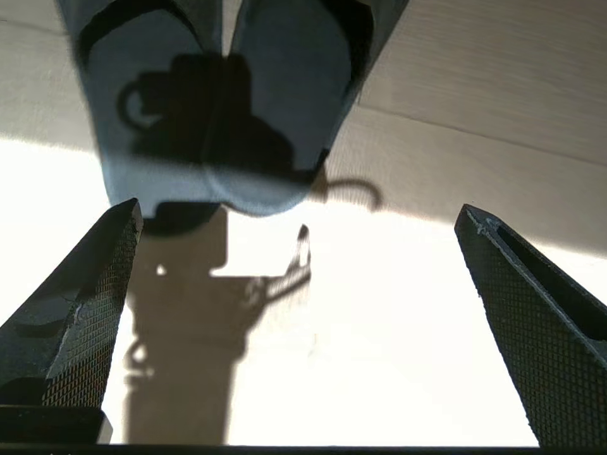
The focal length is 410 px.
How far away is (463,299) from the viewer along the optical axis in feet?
1.160

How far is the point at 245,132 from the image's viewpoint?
0.864ft

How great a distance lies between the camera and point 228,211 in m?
0.296

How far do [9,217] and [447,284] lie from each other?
0.334 m

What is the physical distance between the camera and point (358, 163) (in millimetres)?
310

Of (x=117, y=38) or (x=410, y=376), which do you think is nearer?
(x=117, y=38)

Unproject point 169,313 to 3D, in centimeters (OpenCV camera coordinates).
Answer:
(-10.0, 6.4, 29.7)

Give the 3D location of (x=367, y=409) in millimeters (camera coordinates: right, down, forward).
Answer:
(53, 156, 351)

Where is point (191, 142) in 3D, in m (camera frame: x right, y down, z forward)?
(-0.075, -0.056, 0.264)

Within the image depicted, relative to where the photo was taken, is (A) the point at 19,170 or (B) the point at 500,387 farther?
(B) the point at 500,387

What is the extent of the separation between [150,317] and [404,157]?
0.226 m

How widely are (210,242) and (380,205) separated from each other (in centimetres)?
13.4

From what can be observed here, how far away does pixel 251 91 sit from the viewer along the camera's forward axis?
0.263 meters

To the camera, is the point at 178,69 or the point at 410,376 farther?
the point at 410,376

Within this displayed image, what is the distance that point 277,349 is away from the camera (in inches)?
12.70

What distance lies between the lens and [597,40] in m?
0.336

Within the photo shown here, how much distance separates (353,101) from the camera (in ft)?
0.966

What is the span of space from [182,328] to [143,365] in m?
0.041

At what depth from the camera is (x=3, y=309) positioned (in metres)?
0.269

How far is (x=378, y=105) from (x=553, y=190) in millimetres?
171

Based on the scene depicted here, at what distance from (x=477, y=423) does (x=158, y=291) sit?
308mm
